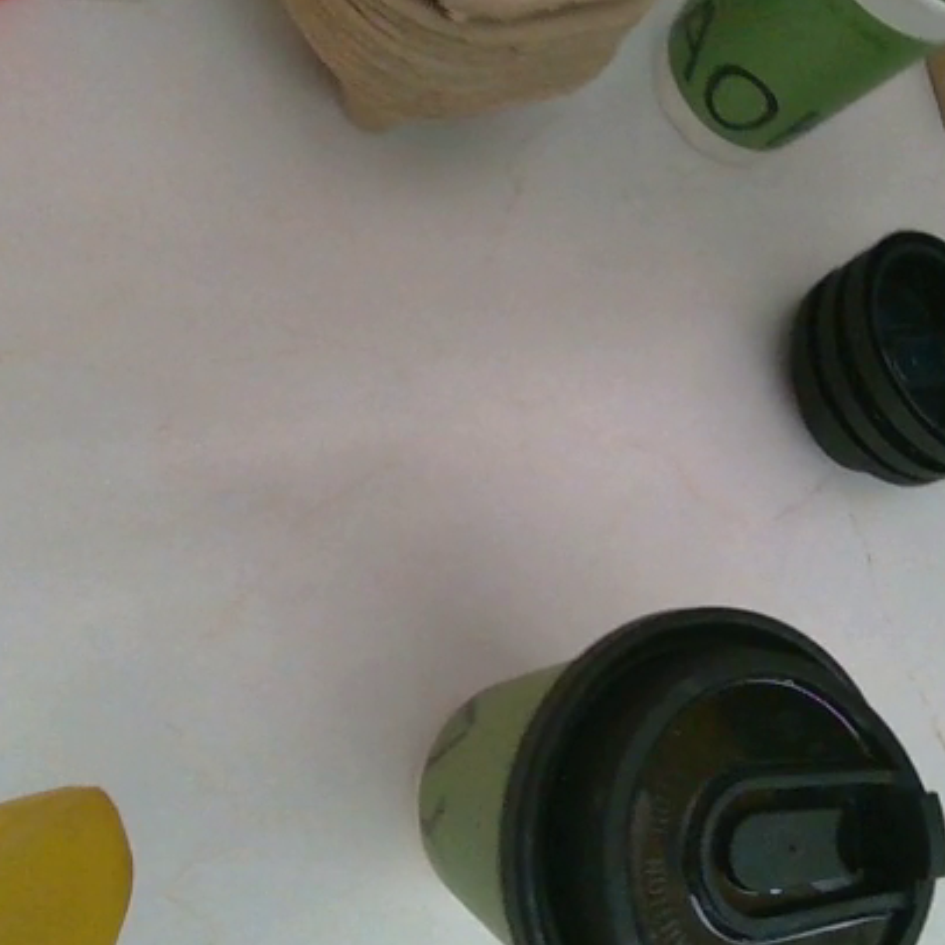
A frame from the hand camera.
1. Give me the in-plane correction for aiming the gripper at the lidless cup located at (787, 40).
0.068 metres right, then 0.076 metres up.
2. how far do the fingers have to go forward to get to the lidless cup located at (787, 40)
0.258 metres.
